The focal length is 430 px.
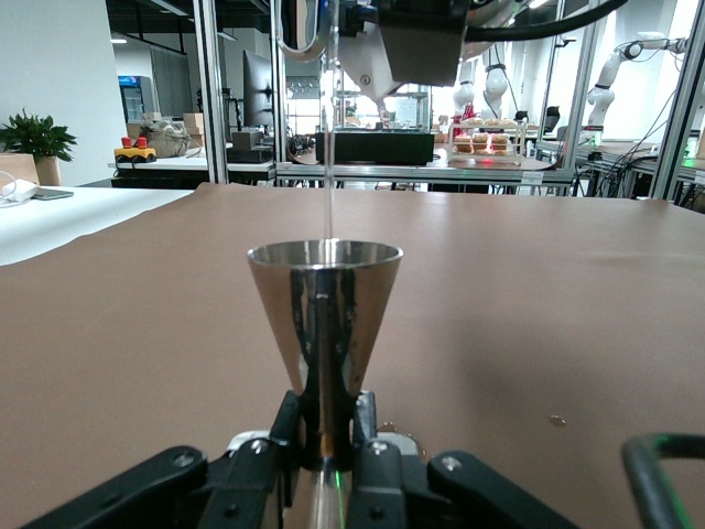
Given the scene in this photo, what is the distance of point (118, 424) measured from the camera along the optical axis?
0.278m

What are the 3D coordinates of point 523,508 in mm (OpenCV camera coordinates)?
(37, 53, 94)

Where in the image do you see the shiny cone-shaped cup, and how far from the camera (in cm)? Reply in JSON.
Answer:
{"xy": [324, 314], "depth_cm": 11.3}

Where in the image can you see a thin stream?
(328,132)

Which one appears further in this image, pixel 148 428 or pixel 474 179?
pixel 474 179

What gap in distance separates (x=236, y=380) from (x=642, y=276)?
20.77 inches

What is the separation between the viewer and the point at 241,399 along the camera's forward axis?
1.004 ft

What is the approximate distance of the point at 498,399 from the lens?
1.015 ft

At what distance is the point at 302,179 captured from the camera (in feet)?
5.658

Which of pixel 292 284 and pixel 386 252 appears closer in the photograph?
pixel 292 284

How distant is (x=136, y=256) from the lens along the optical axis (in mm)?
609

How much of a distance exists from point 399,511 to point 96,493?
0.067 m

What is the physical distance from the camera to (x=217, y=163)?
1.139m

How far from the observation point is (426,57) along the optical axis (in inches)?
9.43

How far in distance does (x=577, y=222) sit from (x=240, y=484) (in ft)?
2.914

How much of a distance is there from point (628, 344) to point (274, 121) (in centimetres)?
160.5

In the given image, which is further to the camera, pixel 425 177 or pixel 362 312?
pixel 425 177

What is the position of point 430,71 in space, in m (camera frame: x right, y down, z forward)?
(0.044, -0.116, 0.250)

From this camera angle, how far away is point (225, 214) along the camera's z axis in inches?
33.77
